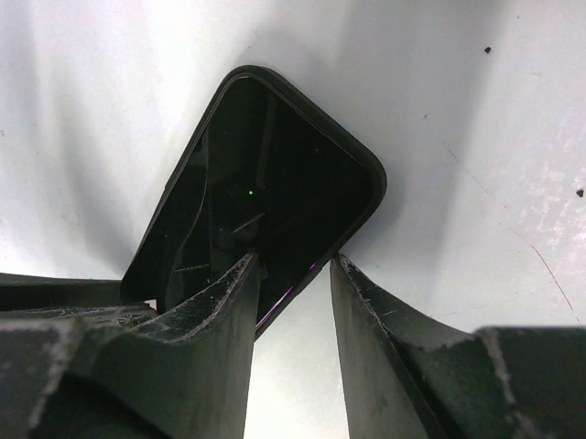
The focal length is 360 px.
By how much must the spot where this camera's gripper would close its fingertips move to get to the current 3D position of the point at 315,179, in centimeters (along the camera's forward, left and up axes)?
(-0.5, -0.8, 3.3)

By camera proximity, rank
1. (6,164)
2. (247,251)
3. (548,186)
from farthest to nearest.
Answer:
(6,164)
(247,251)
(548,186)

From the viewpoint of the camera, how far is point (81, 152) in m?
0.215

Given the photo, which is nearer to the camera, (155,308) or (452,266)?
(452,266)

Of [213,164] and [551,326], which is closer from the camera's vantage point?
[551,326]

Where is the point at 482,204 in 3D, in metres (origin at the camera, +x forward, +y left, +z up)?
(0.126, -0.065, 0.006)

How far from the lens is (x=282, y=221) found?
0.155 m

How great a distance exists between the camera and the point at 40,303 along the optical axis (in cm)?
16.4

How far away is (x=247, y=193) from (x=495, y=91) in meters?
0.101

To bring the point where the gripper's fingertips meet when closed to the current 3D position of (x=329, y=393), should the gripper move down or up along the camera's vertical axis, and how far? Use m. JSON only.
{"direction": "down", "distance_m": 0.073}

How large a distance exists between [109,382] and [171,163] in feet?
0.528

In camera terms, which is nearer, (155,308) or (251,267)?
(251,267)

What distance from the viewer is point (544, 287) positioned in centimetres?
12.5

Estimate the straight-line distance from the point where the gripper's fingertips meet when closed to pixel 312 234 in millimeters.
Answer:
13

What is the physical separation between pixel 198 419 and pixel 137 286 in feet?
0.502

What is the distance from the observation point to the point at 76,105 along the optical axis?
20.7 cm

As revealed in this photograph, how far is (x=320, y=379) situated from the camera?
0.604 feet

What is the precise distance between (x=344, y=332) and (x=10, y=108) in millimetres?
263

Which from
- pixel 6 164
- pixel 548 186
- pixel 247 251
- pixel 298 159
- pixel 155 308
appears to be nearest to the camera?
pixel 548 186

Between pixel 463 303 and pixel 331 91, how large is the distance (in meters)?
0.097

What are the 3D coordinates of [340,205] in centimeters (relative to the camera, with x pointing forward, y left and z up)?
(14.3, -1.7, 0.6)

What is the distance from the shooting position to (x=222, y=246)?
17.3cm

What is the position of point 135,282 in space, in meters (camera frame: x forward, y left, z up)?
(0.203, 0.092, -0.035)

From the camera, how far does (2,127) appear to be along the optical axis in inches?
9.57

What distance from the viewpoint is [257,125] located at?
148mm

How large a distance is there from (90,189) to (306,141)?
0.154m

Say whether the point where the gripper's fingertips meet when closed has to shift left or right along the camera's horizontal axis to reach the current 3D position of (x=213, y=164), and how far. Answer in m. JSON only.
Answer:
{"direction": "left", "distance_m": 0.037}
